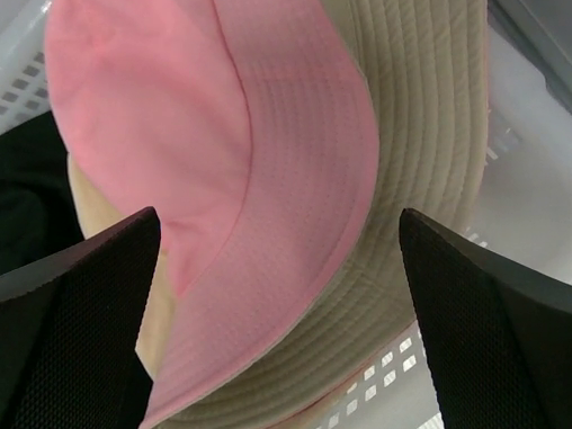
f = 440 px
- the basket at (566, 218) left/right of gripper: right
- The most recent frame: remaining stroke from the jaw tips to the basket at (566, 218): 16 mm
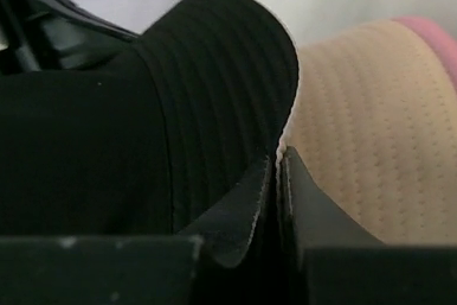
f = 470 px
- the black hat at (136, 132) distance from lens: 179 mm
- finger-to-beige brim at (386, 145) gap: 62 mm
